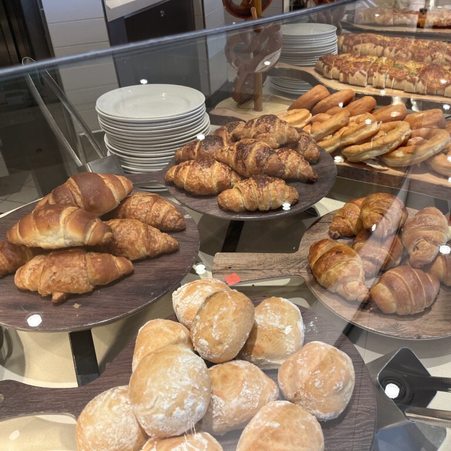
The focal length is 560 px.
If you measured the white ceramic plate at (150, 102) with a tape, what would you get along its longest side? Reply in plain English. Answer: Maybe 180 millimeters.
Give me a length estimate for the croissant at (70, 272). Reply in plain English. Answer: That's around 145 millimeters.
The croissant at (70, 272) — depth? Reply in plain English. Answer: Estimated at 675 millimeters.
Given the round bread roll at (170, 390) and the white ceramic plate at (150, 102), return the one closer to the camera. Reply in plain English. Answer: The round bread roll, it seems.
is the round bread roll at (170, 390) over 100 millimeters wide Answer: no
